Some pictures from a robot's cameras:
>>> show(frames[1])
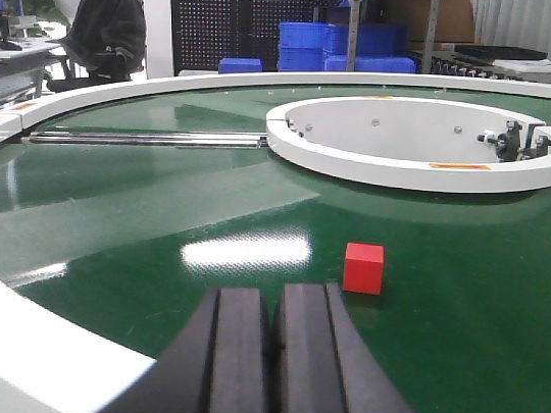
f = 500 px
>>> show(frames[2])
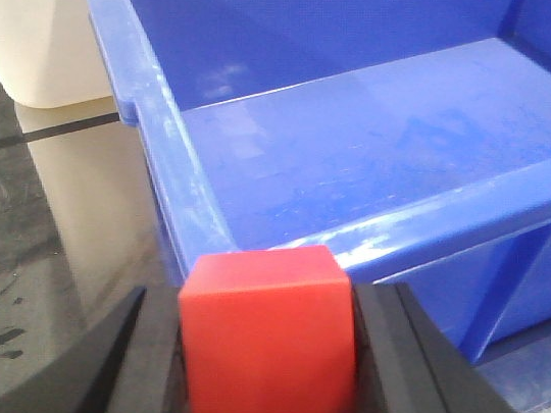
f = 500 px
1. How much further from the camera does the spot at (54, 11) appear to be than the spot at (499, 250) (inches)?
8.4 inches
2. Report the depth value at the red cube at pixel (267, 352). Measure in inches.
3.7 inches
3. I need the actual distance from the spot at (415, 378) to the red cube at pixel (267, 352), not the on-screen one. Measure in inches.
1.1 inches
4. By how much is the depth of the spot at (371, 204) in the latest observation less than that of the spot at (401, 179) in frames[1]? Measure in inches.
13.1 inches
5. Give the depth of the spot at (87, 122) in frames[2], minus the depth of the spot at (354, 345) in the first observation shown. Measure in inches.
15.5 inches
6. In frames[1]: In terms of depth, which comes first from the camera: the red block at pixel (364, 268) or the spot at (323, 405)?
The spot at (323, 405)
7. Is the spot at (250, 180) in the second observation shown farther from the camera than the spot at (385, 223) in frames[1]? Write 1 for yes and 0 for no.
0
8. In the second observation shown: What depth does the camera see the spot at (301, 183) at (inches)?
16.5 inches
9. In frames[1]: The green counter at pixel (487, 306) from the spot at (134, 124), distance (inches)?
34.6 inches
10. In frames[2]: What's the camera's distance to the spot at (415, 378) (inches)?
3.1 inches
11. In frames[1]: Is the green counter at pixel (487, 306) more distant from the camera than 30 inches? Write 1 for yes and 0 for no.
0
